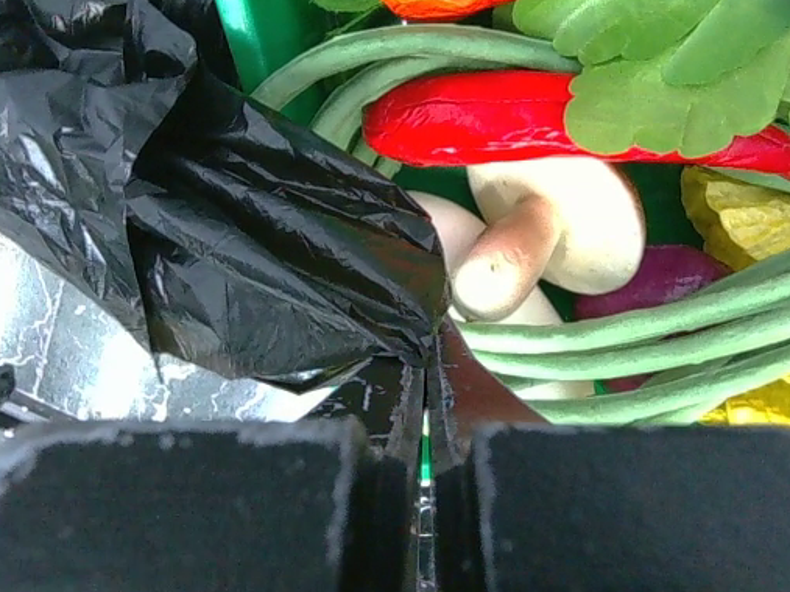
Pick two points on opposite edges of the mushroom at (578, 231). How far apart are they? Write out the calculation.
True span ≈ 5.8 cm
Edges: (476, 243), (642, 225)
Span in pixels = √((642 − 476)² + (243 − 225)²) = 167 px
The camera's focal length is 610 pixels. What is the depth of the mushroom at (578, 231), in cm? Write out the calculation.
Distance from the camera = focal length × true span / span in pixels = 610 × 5.8 / 167 = 21.2 cm
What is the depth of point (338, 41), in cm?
19.5
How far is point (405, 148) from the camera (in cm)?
21.8
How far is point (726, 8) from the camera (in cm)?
16.9
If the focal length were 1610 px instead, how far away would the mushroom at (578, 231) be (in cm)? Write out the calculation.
Distance from the camera = focal length × true span / span in pixels = 1610 × 5.8 / 167 = 55.9 cm
